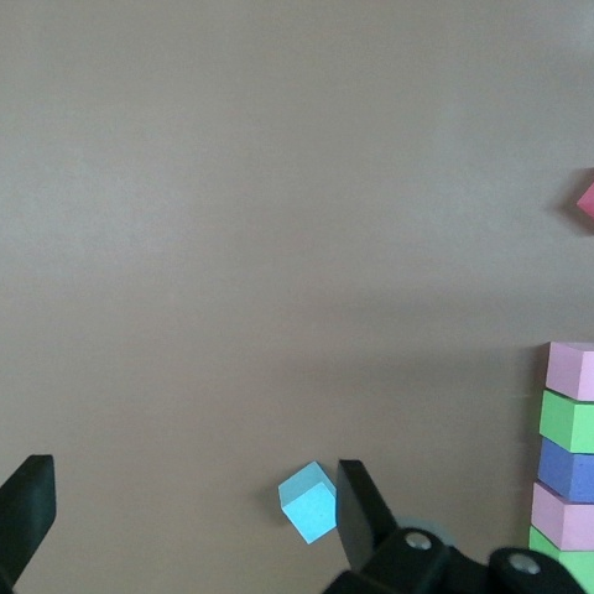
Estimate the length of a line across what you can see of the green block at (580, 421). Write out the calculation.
Real size ≈ 6.2 cm
Edges: (577, 451), (583, 401)
Apparent size = √((583 − 577)² + (451 − 401)²) = 50 px
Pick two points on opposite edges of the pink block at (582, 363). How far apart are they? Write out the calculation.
Real size ≈ 6.8 cm
Edges: (582, 343), (582, 400)
Apparent size = 400 − 343 = 57 px
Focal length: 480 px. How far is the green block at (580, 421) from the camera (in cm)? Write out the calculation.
Distance from the camera = focal length × real size / apparent size = 480 × 6.2 / 50 = 59.5 cm
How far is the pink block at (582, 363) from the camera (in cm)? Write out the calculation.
Distance from the camera = focal length × real size / apparent size = 480 × 6.8 / 57 = 57.3 cm
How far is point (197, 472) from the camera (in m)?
0.65
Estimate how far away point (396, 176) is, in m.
0.60
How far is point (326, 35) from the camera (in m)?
0.58
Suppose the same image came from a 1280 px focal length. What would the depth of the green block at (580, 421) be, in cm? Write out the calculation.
Distance from the camera = focal length × real size / apparent size = 1280 × 6.2 / 50 = 158.7 cm
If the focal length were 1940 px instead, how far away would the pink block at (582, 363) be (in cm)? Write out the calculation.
Distance from the camera = focal length × real size / apparent size = 1940 × 6.8 / 57 = 231.4 cm
